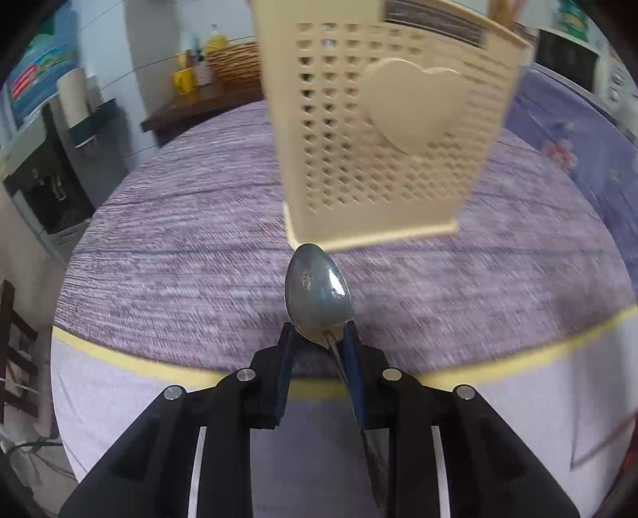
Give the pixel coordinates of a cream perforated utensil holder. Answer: 383,131
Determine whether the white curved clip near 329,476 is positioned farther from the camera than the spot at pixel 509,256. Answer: This image doesn't seem to have a white curved clip in it.
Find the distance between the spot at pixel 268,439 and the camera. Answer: I'd estimate 0.095 m.
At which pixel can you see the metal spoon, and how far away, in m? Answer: 318,292, 0.117 m
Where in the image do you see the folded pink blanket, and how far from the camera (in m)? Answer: This photo doesn't show any folded pink blanket.
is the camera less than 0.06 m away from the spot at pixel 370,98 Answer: Nope.
